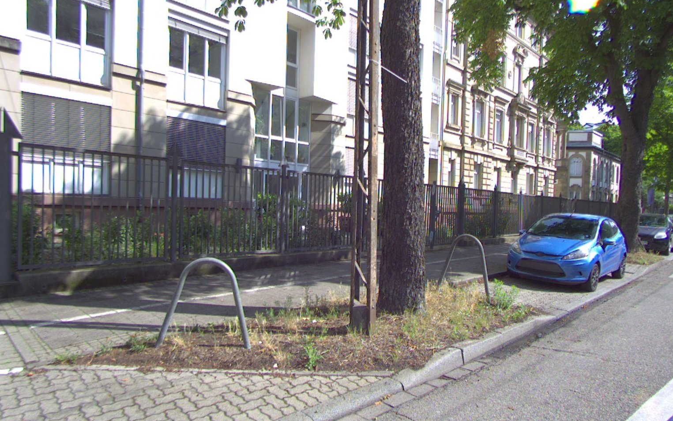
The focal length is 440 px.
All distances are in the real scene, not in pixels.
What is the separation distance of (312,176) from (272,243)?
1754mm

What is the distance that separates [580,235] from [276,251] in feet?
21.3

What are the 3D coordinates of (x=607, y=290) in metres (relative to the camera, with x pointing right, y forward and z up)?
(5.38, 8.91, -1.52)

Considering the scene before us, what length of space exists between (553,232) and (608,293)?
168cm

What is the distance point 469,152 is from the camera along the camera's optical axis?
27266mm

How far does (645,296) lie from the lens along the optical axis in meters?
8.25

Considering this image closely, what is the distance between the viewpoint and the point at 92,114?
1187 centimetres

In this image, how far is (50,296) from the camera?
5.86 metres

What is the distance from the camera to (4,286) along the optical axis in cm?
567

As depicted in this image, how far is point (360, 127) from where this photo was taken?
15.6 feet

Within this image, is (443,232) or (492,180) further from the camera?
(492,180)

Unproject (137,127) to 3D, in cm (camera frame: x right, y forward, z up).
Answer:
(-588, 1269, 237)

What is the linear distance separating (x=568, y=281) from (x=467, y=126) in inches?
767

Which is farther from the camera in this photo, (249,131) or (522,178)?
(522,178)

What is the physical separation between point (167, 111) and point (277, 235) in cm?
624

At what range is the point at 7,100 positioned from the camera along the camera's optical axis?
1041 cm

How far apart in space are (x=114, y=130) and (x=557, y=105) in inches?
593

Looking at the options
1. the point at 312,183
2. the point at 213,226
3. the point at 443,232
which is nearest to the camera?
the point at 213,226

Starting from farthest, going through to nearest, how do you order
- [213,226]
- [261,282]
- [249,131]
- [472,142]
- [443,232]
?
[472,142]
[443,232]
[249,131]
[213,226]
[261,282]

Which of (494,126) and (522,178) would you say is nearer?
(494,126)

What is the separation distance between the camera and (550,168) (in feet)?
124

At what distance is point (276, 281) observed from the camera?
24.6 ft

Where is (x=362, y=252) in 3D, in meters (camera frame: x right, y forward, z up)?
(0.28, 4.83, -0.44)
